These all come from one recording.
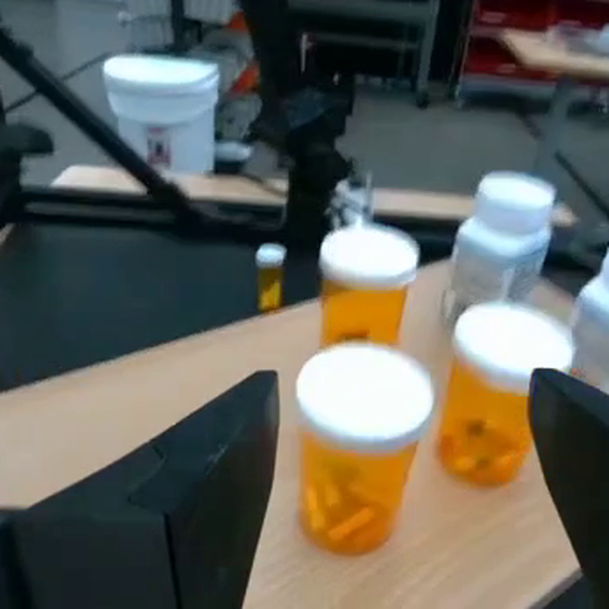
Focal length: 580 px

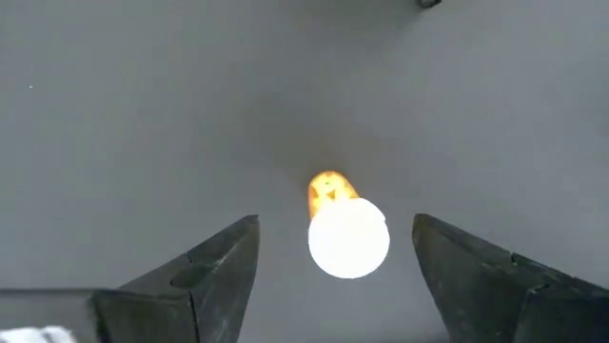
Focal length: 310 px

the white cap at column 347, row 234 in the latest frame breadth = 2.8cm
